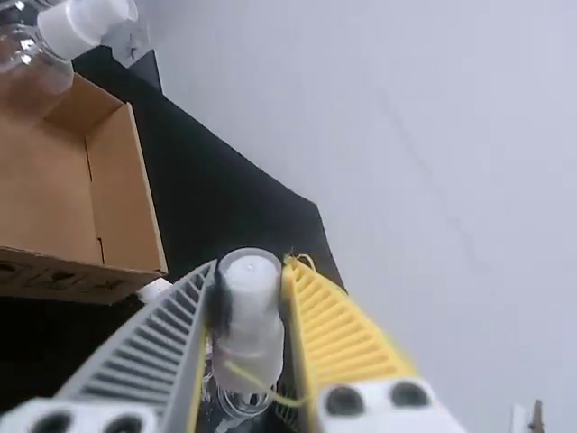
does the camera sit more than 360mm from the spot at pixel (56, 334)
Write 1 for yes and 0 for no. 0
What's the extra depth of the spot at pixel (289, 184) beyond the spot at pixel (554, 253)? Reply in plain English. Along the optical axis, the spot at pixel (289, 184) is offset behind the spot at pixel (554, 253) by 244mm.
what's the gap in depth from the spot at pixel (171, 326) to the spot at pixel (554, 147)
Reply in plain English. Compared with the spot at pixel (171, 326), the spot at pixel (554, 147) is farther from the lens by 575mm.
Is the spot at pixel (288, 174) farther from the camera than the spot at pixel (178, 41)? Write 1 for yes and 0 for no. 0
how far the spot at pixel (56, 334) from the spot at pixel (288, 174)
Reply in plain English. The distance separating the spot at pixel (56, 334) and the spot at pixel (288, 174) is roughly 700mm.
